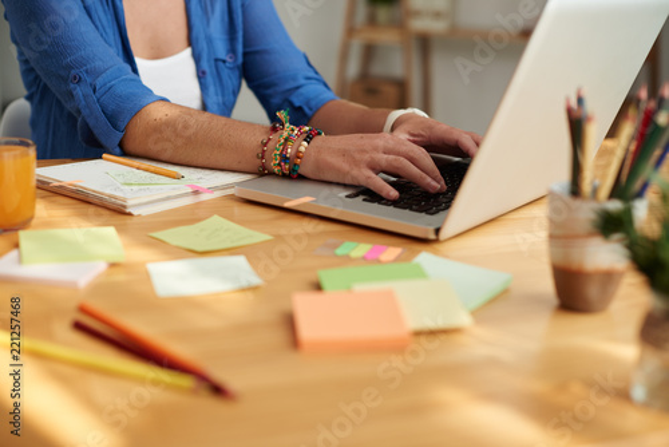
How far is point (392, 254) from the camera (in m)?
0.764
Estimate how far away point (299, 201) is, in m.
0.908
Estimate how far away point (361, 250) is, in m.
0.774
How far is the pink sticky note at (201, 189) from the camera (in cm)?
97.6
